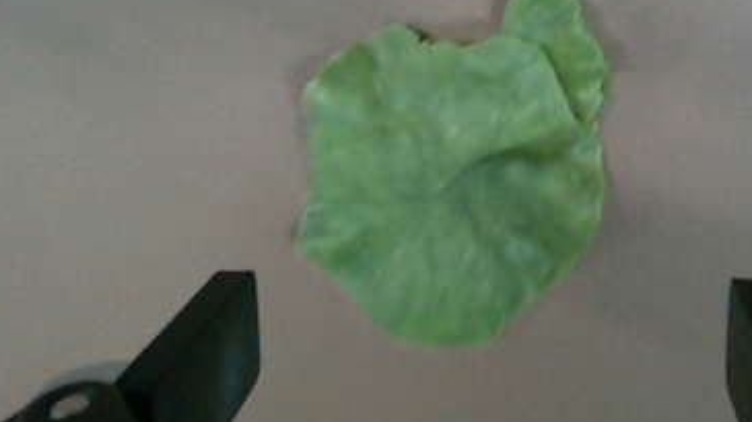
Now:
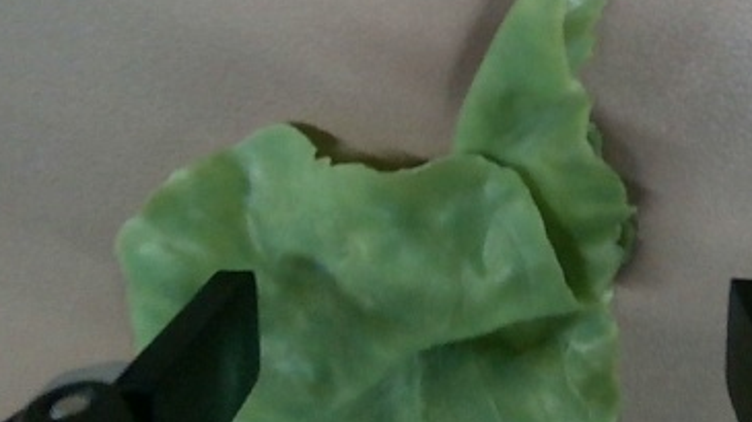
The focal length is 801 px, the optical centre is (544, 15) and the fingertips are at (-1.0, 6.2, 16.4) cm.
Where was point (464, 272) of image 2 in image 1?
[508, 107]
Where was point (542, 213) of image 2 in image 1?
[555, 68]
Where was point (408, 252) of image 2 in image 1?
[476, 95]
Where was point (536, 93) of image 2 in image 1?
out of view
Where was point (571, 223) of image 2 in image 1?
[572, 74]
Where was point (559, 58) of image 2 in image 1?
out of view
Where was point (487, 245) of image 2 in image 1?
[522, 90]
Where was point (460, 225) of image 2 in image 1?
[506, 78]
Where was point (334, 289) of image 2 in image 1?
[431, 121]
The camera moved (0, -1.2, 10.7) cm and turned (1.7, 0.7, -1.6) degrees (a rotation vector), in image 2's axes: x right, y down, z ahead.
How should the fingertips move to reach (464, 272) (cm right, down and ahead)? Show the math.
In image 1: (508, 107)
Lens distortion: small
With the camera's turn undone = (508, 107) rotated by (-1.7, -0.7, 1.6) degrees = (495, 130)
Disparity in y = 130 - 272 = -142 px
Pixels from centre = 130 - 15 = 115 px
Depth = (focal length × move down - pixels from centre × move ahead) / disparity = (801 × (-1.2) - 115 × 10.7) / (-142) = (-961.2 - 1230.5) / (-142) = -2191.7 / (-142) = 15.4 cm
Right of the camera = (x - centre x) × depth / focal length = (464 - 544) × 15.4 / 801 = -1.5 cm
Down from the camera = (y - centre y) × depth / focal length = (272 - 15) × 15.4 / 801 = 4.9 cm
Offset = (right, down, depth) - fingertips = (-1.5, 4.9, 15.4) - (-1.0, 6.2, 16.4) = (-0.5, -1.3, -1.0) cm
Between the fingers? maybe
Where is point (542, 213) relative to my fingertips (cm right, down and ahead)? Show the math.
In image 1: (555, 68)
Lens distortion: small
With the camera's turn undone = (555, 68) rotated by (-1.7, -0.7, 1.6) degrees = (543, 92)
Disparity in y = 92 - 213 = -121 px
Pixels from centre = 92 - 15 = 77 px
Depth = (focal length × move down - pixels from centre × move ahead) / disparity = (801 × (-1.2) - 77 × 10.7) / (-121) = (-961.2 - 823.9) / (-121) = -1785.1 / (-121) = 14.8 cm
Right of the camera = (x - centre x) × depth / focal length = (542 - 544) × 14.8 / 801 = 0.0 cm
Down from the camera = (y - centre y) × depth / focal length = (213 - 15) × 14.8 / 801 = 3.7 cm
Offset = (right, down, depth) - fingertips = (0.0, 3.7, 14.8) - (-1.0, 6.2, 16.4) = (1.0, -2.5, -1.6) cm
Between the fingers? no
